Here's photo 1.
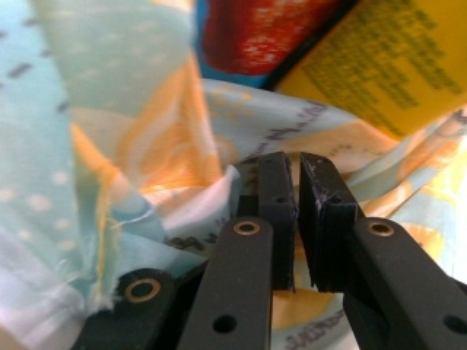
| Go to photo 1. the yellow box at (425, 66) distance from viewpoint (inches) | 3 |
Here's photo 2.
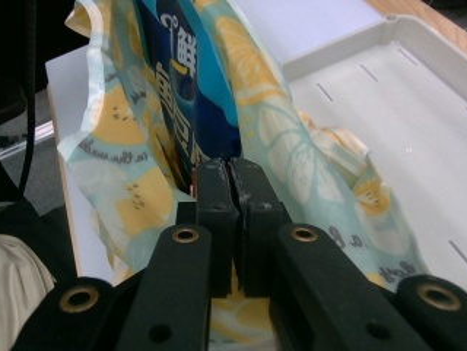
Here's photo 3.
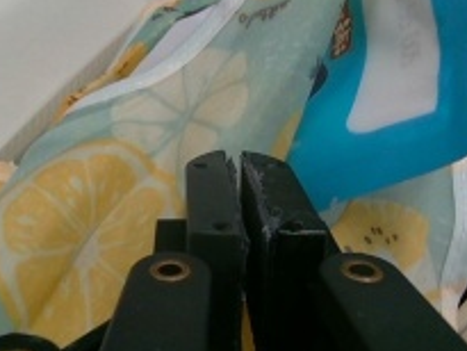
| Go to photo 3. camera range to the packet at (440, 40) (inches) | 4 |
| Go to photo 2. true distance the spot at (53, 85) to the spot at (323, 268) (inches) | 22 |
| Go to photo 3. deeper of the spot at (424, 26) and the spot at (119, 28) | spot at (119, 28) |
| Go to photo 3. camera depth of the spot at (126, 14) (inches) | 16 |
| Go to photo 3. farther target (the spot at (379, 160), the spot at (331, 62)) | spot at (331, 62) |
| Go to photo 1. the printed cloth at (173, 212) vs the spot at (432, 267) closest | spot at (432, 267) |
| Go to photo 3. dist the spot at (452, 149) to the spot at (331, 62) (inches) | 2 |
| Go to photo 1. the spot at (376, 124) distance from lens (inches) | 4 |
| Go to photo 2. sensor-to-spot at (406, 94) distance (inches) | 16 |
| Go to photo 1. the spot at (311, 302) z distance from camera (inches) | 3 |
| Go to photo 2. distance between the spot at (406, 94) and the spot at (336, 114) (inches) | 3 |
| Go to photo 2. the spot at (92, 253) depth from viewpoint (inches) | 14 |
